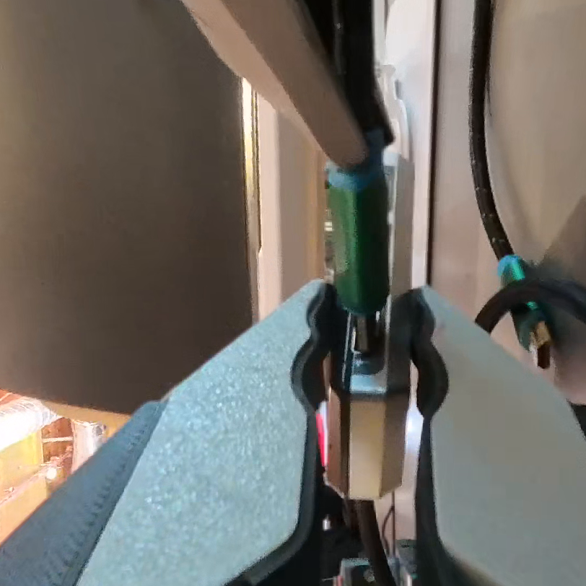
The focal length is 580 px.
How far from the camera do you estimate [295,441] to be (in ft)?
0.28

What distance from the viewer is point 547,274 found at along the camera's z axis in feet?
0.59

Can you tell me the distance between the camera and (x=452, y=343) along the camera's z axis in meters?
0.11

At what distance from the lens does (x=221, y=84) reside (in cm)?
30.9

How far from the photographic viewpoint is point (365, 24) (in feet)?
0.32

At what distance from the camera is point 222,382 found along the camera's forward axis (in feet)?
0.33

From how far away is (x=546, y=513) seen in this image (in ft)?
0.23

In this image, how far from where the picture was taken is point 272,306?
0.29 meters

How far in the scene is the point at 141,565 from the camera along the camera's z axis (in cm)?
7.0
